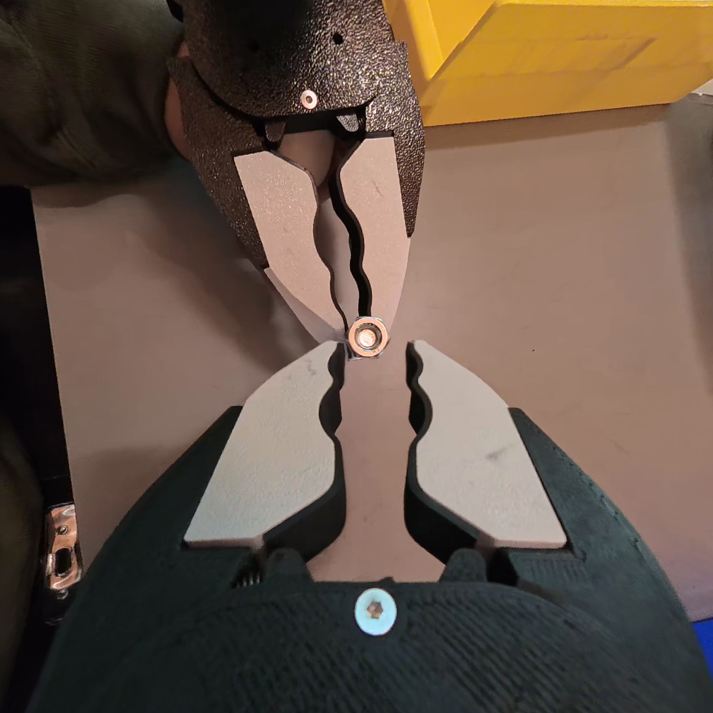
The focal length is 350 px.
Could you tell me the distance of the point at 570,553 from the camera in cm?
5.8

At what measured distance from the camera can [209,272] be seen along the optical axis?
0.232 meters

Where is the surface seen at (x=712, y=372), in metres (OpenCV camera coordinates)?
(0.331, 0.014, 0.306)

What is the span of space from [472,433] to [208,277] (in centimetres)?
20.4

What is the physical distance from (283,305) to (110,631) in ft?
0.661

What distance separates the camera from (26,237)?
0.821 feet

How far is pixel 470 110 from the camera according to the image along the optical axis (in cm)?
26.0

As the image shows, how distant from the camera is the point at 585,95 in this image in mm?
271

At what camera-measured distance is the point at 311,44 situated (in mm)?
130

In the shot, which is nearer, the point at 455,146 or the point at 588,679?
the point at 588,679

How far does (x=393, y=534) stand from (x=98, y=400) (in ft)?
0.669

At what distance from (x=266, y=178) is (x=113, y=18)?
0.101 m

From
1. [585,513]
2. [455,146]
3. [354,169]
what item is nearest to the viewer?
[585,513]

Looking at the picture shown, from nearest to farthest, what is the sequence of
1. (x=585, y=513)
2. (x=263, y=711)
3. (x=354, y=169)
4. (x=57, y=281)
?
(x=263, y=711), (x=585, y=513), (x=354, y=169), (x=57, y=281)

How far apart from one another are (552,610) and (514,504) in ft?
0.068

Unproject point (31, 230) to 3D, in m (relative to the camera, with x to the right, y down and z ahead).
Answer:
(-0.218, -0.085, 0.252)

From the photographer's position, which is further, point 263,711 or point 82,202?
point 82,202

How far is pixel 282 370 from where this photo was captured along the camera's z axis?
11.0cm

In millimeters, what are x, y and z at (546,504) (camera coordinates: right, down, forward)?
(38, 29, 66)

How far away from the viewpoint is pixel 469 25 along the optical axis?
0.281m

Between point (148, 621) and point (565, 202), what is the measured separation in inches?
14.11

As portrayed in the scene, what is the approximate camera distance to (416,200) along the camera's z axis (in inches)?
6.09

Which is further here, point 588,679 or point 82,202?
point 82,202
